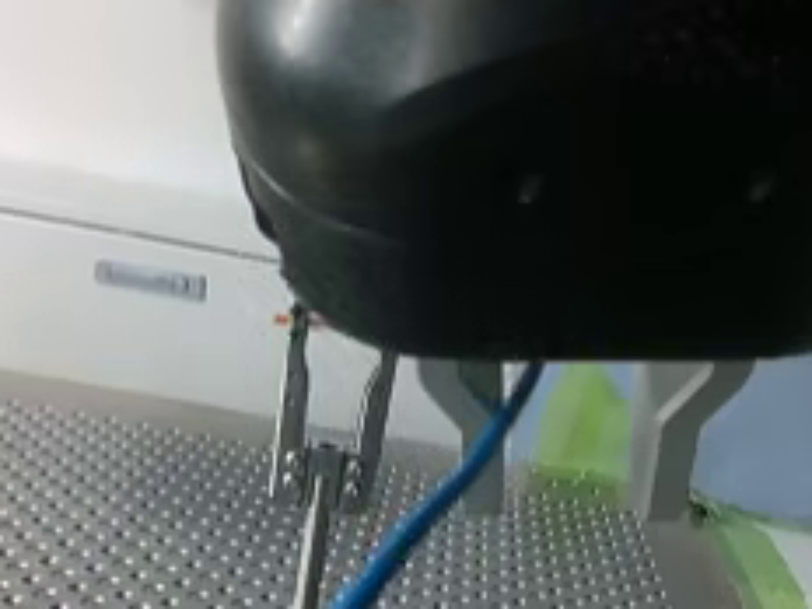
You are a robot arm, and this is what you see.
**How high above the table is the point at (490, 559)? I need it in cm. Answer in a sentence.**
It's 0.0 centimeters up.

